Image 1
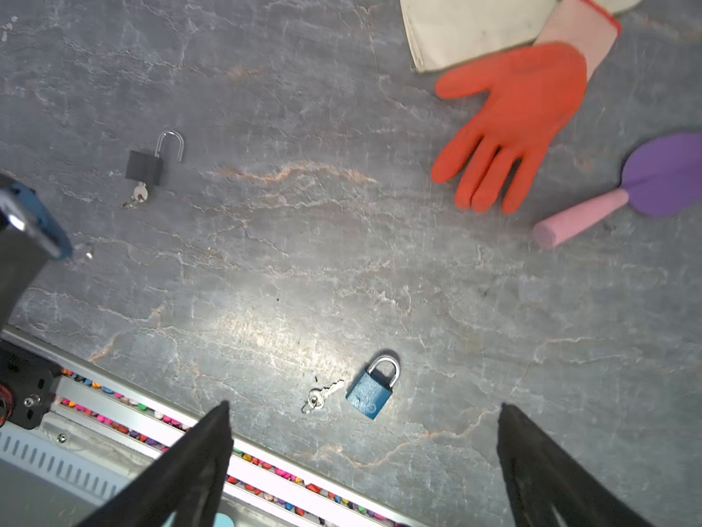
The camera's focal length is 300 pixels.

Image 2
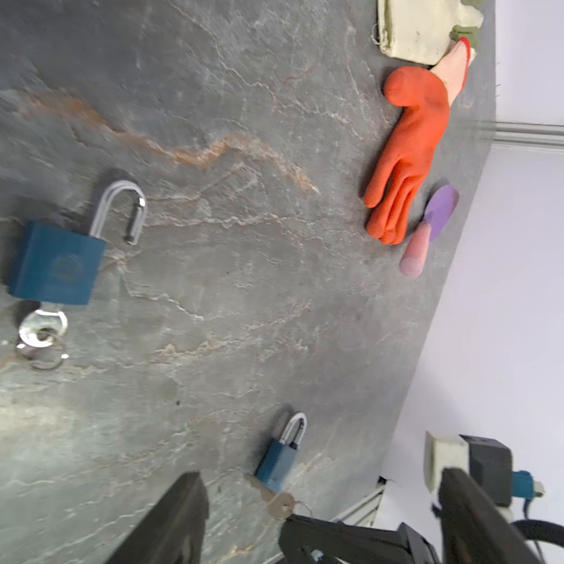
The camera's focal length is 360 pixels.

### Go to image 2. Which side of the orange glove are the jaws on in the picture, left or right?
left

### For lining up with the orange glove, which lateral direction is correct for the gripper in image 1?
right

